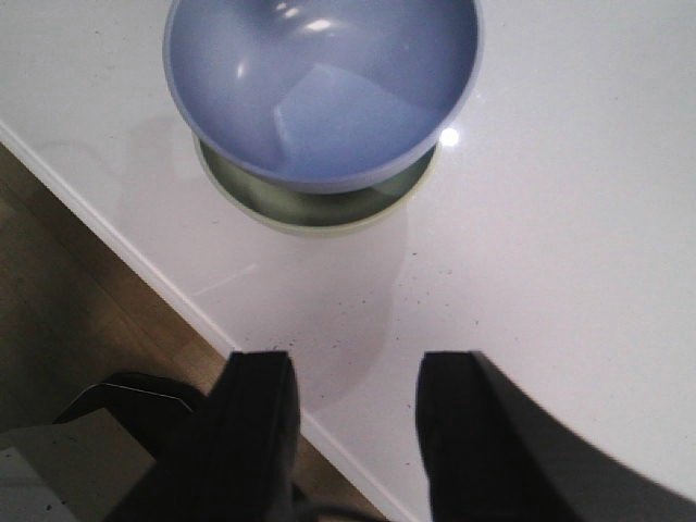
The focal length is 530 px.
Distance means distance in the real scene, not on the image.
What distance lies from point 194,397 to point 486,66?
37.17 inches

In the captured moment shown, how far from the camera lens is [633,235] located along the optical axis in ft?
1.10

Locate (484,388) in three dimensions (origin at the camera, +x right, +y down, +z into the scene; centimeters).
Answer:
(2.5, 2.5, 9.6)

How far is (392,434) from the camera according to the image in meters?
0.29

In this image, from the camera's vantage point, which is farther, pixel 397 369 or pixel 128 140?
pixel 128 140

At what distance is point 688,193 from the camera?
345 mm

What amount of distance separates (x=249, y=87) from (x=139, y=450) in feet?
2.49

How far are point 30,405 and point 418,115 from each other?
3.839ft

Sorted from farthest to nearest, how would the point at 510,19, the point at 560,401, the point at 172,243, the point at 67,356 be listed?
1. the point at 67,356
2. the point at 510,19
3. the point at 172,243
4. the point at 560,401

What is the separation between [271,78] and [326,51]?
1.46 inches

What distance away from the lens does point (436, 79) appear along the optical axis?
0.932ft

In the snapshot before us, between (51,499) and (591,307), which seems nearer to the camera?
(591,307)

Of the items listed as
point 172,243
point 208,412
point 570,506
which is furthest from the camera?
point 172,243

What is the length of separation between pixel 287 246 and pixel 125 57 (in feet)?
0.59

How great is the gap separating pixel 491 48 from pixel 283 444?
358mm

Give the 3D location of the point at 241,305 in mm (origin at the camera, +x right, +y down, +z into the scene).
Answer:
(-61, 34, 317)

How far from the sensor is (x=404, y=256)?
0.33 m

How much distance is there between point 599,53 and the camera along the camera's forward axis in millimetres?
382

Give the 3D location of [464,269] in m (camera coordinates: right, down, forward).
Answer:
(0.073, 0.013, 0.326)

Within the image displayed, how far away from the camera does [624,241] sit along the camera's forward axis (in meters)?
0.33

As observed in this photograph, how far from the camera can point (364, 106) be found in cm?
31.9

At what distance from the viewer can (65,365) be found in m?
1.17

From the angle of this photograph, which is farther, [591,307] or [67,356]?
[67,356]
